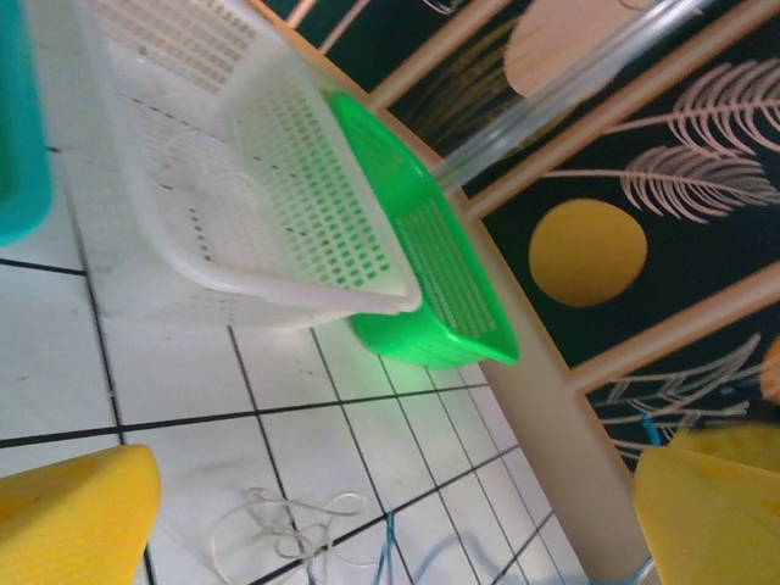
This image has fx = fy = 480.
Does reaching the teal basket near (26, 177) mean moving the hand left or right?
Left
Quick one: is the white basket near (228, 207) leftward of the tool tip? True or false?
True
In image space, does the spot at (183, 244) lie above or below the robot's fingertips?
Above
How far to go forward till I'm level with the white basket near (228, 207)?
36.1 cm
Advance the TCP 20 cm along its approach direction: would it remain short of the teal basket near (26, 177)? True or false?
False
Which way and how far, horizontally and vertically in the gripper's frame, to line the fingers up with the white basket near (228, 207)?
Left 15.0 cm; down 5.2 cm
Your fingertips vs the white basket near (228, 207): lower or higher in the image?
Lower
